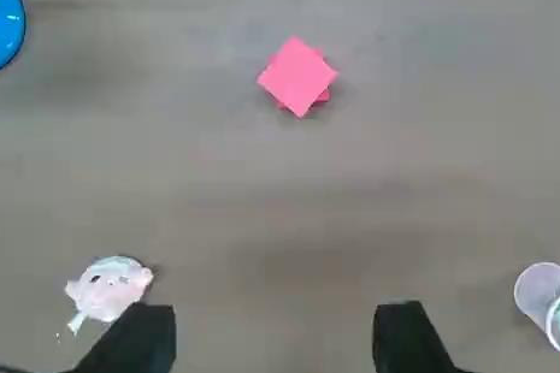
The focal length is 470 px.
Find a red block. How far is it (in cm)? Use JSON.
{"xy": [298, 77], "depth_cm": 47.8}
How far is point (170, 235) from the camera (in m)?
0.620
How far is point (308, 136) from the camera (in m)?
0.607
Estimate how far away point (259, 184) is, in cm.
61.4
